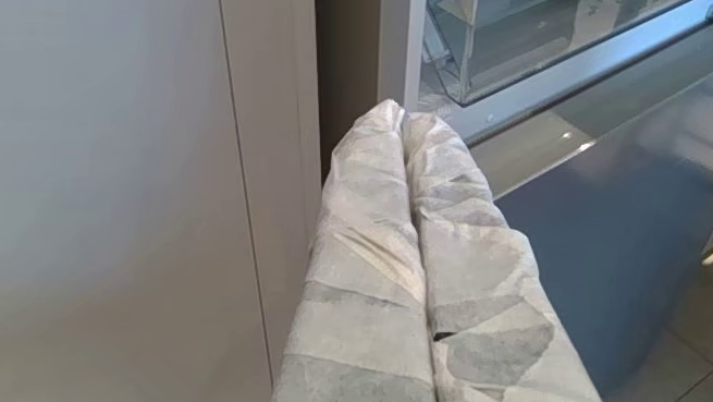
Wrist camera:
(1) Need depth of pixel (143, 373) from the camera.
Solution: 606 mm, roughly.
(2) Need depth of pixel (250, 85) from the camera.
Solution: 488 mm, roughly.
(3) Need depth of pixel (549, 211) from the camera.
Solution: 684 mm, roughly.
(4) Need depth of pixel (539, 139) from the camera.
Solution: 661 mm, roughly.
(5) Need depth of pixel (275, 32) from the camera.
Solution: 473 mm, roughly.
